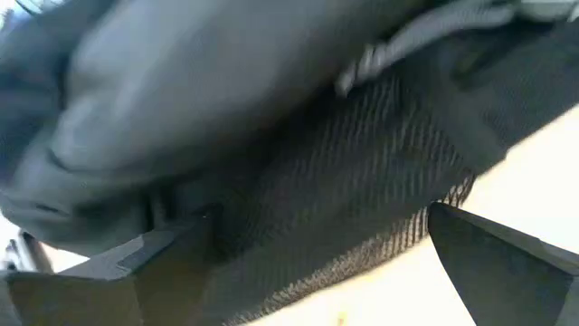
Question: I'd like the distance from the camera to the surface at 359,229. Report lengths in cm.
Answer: 11.2 cm

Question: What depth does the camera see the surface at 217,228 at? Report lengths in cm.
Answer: 10.4 cm

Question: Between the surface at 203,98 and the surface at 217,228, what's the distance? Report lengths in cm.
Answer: 4.8 cm

